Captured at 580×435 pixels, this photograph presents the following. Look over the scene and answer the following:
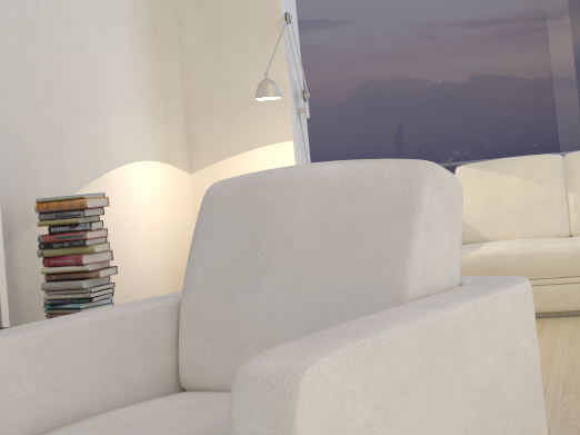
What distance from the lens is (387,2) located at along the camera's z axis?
13.6 m

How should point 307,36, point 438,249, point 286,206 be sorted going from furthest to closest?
point 307,36 → point 286,206 → point 438,249

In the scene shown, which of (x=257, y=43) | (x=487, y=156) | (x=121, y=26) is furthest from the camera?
(x=487, y=156)

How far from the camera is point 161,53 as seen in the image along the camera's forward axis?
604 centimetres

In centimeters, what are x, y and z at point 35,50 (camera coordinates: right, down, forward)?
(-121, -79, 466)

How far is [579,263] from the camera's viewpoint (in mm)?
5101

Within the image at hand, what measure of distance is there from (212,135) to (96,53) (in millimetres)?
1224

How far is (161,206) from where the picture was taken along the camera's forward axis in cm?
590

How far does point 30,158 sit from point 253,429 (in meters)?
3.40

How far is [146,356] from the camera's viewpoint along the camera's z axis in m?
2.23

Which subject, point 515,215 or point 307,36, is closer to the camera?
point 515,215

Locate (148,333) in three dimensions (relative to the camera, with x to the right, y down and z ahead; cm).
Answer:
(-32, 26, 223)

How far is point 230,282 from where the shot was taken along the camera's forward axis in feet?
7.21

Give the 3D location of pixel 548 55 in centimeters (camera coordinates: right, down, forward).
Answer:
(389, -244, 1464)

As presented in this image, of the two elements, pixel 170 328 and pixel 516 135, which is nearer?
pixel 170 328

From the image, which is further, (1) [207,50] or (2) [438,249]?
(1) [207,50]

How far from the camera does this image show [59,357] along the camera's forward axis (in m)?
2.04

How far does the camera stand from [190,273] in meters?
2.29

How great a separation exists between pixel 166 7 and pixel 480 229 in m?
2.39

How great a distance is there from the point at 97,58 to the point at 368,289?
3621 mm

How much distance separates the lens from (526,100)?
1447cm

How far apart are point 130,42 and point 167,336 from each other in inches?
144

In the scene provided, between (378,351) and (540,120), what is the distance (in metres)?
13.6
